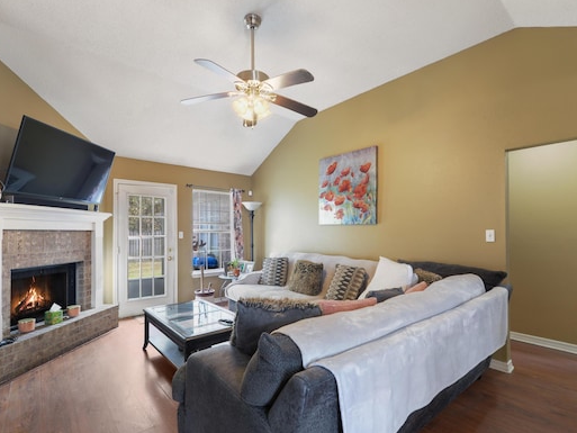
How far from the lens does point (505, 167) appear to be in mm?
2560

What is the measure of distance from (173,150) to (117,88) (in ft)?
3.99

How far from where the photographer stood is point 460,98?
286cm

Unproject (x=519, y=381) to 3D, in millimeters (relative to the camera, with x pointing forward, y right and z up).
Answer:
(2346, 1906, -1368)

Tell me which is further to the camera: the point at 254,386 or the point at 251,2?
the point at 251,2

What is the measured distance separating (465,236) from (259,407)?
2.51 m

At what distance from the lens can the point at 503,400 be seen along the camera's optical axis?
2091mm

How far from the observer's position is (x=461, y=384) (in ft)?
6.60

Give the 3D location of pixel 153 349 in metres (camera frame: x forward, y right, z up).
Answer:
(3.19, -1.44, -1.43)

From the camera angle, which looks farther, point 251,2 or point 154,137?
point 154,137

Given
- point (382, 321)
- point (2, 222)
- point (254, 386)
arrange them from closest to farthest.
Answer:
point (254, 386), point (382, 321), point (2, 222)

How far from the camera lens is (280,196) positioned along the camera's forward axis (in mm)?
5071

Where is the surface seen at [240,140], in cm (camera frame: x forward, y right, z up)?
(480, -76, 121)

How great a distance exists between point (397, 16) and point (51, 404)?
394cm

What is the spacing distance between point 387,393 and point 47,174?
3.52m

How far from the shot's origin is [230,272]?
483 centimetres

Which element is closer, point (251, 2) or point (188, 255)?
point (251, 2)

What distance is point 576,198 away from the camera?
290 centimetres

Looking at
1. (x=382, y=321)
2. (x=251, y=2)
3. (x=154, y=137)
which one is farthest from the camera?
(x=154, y=137)

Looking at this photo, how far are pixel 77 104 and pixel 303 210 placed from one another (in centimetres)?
310

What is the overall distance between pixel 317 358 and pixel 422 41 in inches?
114

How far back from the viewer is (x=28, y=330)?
9.32 ft

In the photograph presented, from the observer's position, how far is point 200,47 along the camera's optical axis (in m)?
2.83
